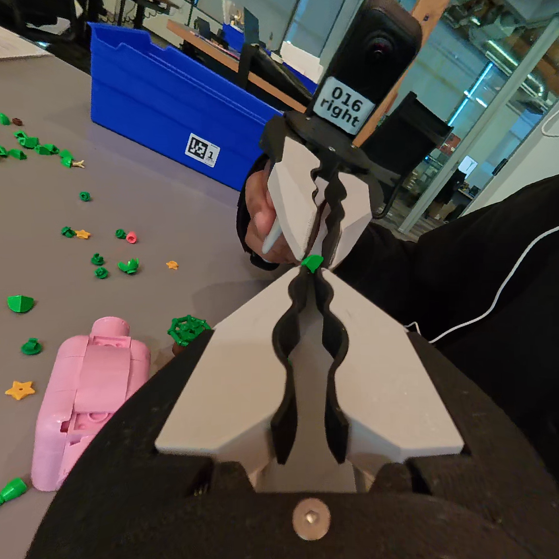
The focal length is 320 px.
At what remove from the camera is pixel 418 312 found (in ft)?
1.286

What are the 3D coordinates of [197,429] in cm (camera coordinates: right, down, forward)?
(-1.7, 3.2, 6.8)

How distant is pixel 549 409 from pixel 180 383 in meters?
0.238

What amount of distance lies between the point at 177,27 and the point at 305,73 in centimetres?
117.7

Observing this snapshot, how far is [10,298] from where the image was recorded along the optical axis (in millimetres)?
200

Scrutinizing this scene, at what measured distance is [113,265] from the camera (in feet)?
0.864

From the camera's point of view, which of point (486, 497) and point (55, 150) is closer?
point (486, 497)

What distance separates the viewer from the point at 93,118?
1.488ft

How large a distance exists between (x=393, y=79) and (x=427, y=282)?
240 mm

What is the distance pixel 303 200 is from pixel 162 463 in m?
0.131

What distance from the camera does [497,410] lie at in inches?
2.54

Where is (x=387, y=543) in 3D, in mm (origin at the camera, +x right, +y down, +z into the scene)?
(16, 39, 43)

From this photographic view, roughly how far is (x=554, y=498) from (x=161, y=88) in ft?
1.624

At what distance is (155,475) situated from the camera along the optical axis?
0.060m

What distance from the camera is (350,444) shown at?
68 millimetres

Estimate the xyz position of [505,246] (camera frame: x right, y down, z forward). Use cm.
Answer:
(22.4, -3.2, 29.2)

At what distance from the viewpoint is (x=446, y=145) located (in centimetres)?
438.6

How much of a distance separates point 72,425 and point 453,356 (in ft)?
0.937

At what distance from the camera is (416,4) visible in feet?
7.402
